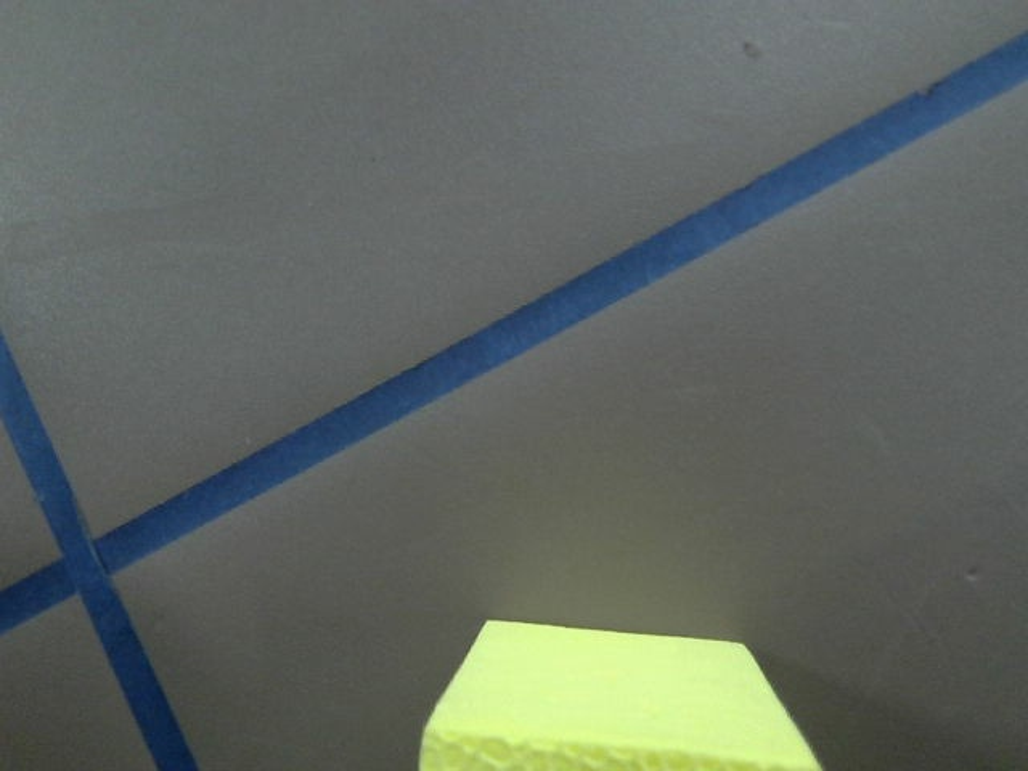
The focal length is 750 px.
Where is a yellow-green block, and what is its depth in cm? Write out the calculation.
Position in the image: (540, 697)
Edges: (444, 696), (775, 696)
Size in the image = 775 − 444 = 331 px
Physical size ≈ 6.1 cm
Distance = focal length × physical size ÷ size in the image = 750 × 6.1 ÷ 331 = 13.8 cm
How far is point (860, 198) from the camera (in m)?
0.173
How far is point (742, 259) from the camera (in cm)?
17.5
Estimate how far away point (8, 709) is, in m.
0.190
